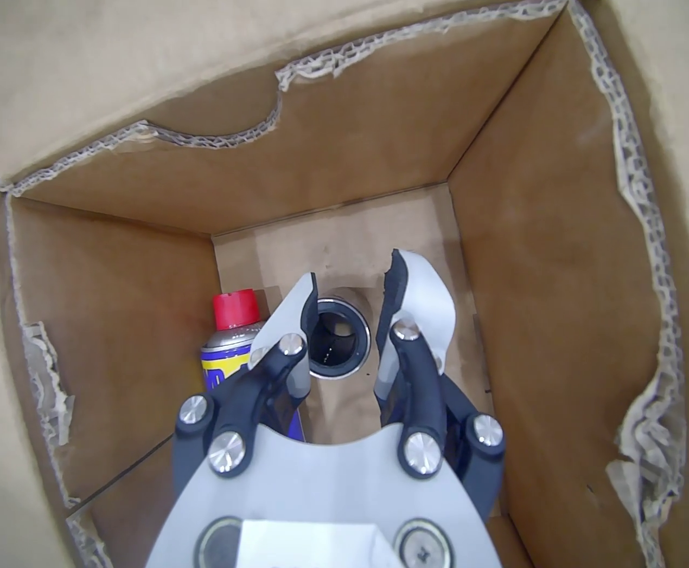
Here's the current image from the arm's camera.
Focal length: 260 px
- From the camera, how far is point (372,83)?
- Around 3.4 in.
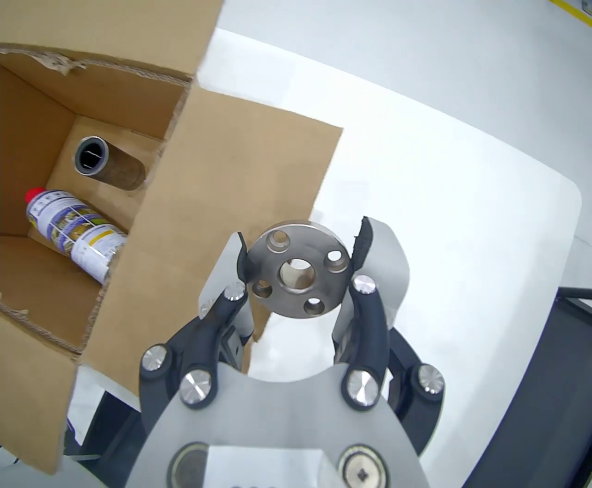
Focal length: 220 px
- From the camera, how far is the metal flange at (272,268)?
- Around 4.3 in.
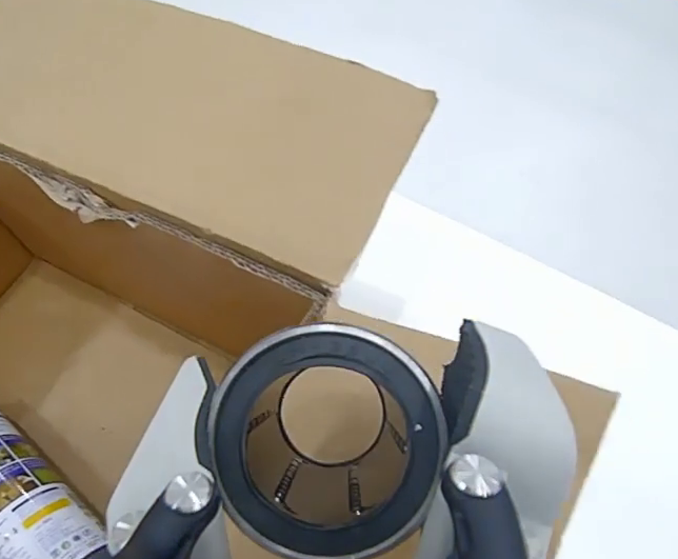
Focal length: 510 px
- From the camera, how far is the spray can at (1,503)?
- Around 10.8 in.
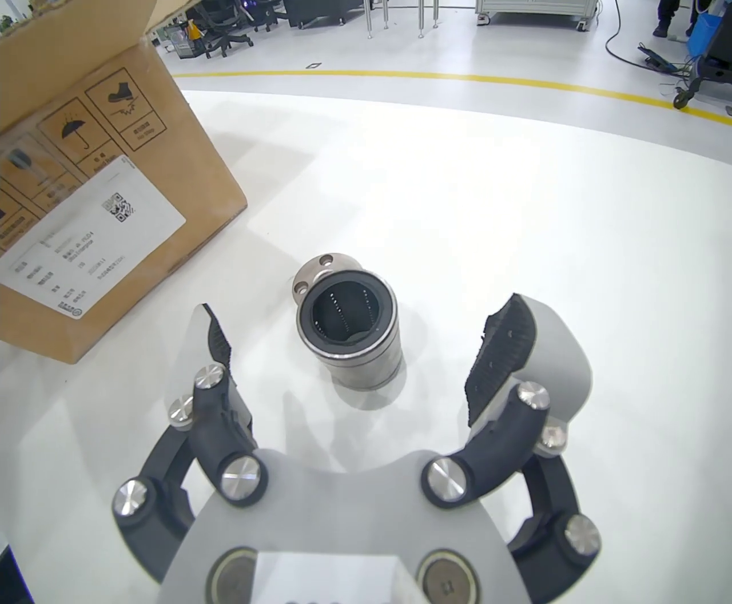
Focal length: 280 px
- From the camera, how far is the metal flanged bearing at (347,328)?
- Around 7.2 in.
